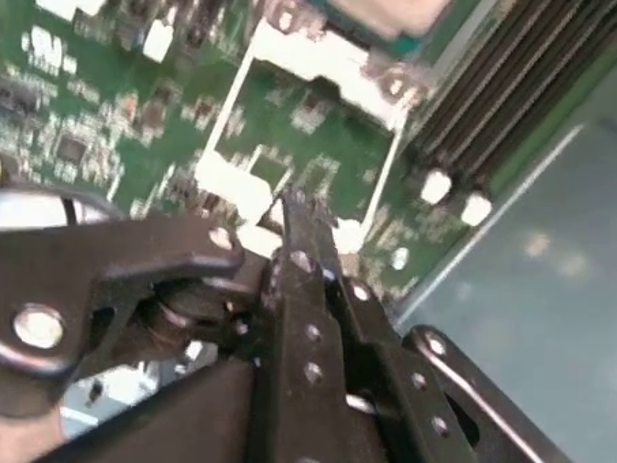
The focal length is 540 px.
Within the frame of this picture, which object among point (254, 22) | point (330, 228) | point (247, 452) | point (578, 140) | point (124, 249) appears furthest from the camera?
point (578, 140)

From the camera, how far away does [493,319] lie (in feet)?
0.683

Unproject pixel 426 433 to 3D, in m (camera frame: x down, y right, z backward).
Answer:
(0.030, 0.018, -0.082)

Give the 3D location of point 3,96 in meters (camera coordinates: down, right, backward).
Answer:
(-0.052, -0.116, -0.197)

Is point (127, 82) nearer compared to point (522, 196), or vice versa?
point (127, 82)

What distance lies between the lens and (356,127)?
0.706 feet

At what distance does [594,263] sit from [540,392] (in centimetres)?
4.5

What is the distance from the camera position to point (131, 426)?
0.205 ft

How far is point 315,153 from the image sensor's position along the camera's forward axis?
8.64 inches

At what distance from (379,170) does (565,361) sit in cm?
9.8

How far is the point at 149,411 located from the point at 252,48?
14.7cm

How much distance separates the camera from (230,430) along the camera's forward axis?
71mm

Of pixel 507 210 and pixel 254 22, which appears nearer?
pixel 254 22

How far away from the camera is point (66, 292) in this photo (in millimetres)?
73

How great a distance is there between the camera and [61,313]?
6.9 cm

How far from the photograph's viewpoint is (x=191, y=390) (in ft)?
0.242

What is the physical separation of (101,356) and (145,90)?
0.134m

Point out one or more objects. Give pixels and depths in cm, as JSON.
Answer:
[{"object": "cpu cover", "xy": [327, 57], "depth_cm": 19.2}]
